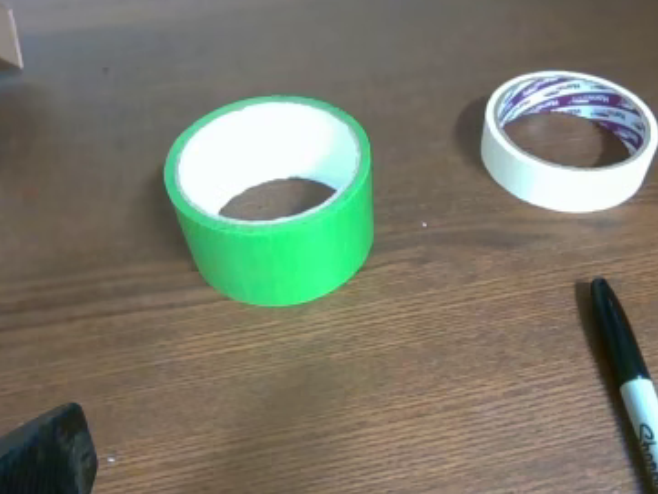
**Still short of the black pen seen at x=637, y=391 after the jaws advance 20 cm straight ahead? Return a boolean.**
false

**Where does the black pen seen at x=637, y=391 sit, left or right, with respect to the gripper?**
right

